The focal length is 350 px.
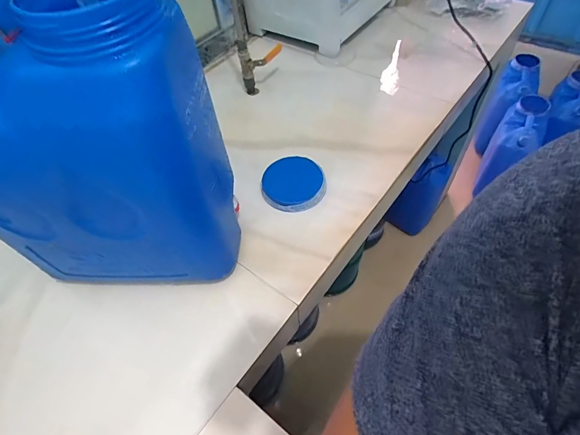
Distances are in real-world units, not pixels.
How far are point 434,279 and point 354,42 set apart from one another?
0.956m

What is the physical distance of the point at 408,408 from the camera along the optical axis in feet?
0.625

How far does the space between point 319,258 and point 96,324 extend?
382 mm

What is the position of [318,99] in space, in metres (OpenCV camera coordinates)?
(0.068, -0.276, 0.808)

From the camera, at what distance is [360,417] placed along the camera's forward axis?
211mm

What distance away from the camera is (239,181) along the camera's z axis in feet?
2.134

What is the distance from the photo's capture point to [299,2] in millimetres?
854

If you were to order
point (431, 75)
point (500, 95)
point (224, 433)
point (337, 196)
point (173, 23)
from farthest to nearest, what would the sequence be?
1. point (500, 95)
2. point (431, 75)
3. point (337, 196)
4. point (224, 433)
5. point (173, 23)

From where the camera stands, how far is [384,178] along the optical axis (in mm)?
676

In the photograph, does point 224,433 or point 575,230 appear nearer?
point 575,230

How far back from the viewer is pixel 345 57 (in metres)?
0.900

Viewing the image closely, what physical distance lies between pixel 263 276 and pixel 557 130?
150.5 centimetres

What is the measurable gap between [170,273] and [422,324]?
41.5cm

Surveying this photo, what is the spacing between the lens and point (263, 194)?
655 mm

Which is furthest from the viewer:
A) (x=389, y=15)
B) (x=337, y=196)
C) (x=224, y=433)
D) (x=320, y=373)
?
(x=320, y=373)

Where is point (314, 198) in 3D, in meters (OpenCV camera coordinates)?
(0.045, -0.036, 0.643)

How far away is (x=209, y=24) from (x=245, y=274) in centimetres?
72.2

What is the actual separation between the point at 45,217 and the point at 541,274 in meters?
0.466

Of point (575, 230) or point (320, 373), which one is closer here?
point (575, 230)

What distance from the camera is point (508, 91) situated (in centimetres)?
160.4

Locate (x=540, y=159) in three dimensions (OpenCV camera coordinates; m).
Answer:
(0.123, -0.029, 0.170)

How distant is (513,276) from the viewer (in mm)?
154

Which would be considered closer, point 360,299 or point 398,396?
point 398,396
